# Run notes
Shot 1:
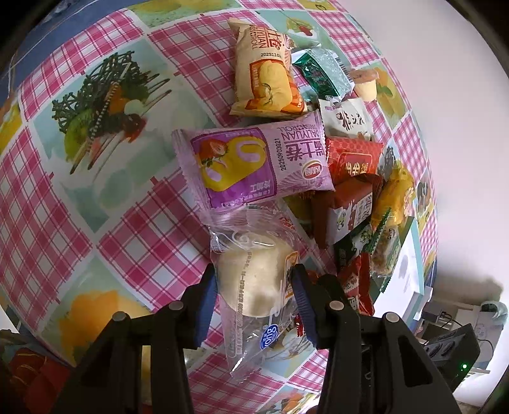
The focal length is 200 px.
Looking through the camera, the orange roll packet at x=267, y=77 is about 10.5 centimetres away.
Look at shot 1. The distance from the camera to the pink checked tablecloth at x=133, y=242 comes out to 11.0 centimetres.
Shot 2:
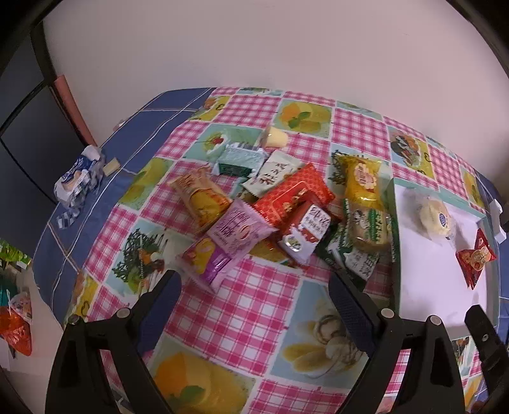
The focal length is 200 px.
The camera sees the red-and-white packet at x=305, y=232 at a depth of 20.6 centimetres.
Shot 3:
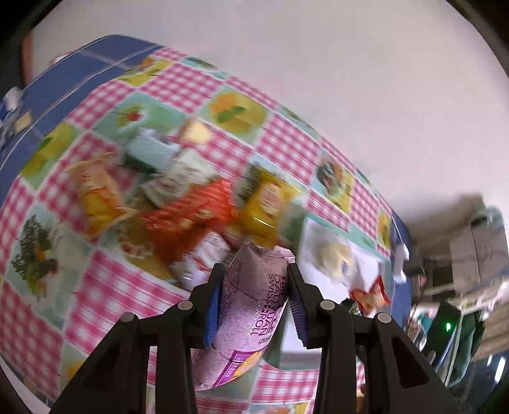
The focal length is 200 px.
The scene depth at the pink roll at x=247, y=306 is 9.0 centimetres.
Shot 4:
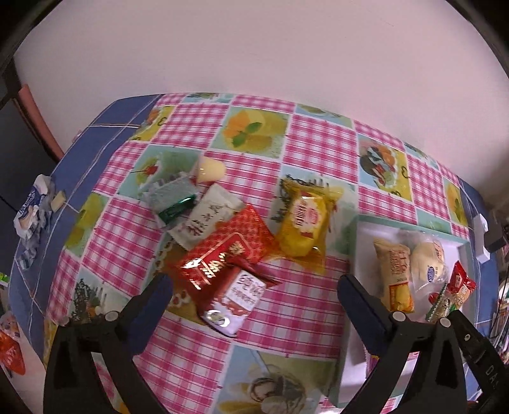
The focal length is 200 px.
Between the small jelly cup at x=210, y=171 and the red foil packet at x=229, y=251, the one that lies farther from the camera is the small jelly cup.
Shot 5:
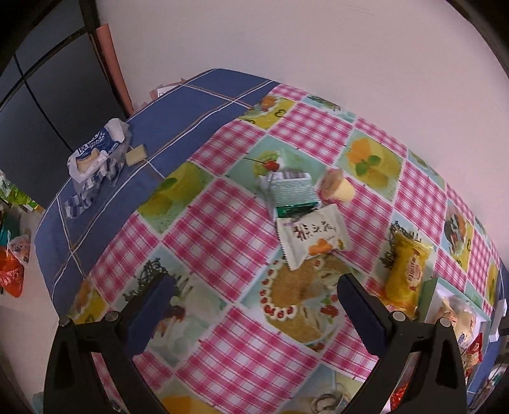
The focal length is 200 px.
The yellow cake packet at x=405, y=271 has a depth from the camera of 17.7 centimetres.
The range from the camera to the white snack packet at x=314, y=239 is 21.9 centimetres.
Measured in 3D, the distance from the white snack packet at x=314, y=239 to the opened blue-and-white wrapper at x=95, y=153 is 41.5 centimetres.
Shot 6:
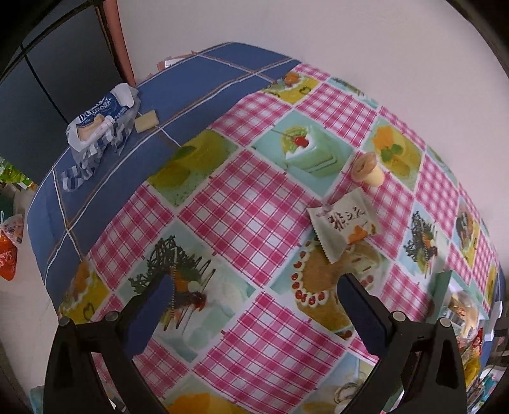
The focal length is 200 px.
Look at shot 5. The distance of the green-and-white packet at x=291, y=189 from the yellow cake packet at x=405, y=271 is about 18.0 centimetres.
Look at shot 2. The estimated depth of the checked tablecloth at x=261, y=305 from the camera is 19.9 centimetres.
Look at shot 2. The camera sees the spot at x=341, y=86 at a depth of 35.2 centimetres.
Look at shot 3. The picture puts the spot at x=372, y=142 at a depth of 39.0 centimetres.
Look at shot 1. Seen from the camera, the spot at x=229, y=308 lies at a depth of 10.2 centimetres.
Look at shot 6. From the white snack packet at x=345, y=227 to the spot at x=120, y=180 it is 29.6 centimetres.
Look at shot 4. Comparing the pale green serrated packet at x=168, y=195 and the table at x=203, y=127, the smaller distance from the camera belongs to the pale green serrated packet.
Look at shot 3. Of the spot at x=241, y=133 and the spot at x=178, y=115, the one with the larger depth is the spot at x=241, y=133.
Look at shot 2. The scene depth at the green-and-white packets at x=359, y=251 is 19.3 centimetres.
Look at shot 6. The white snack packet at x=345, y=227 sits 19.7 centimetres from the camera.
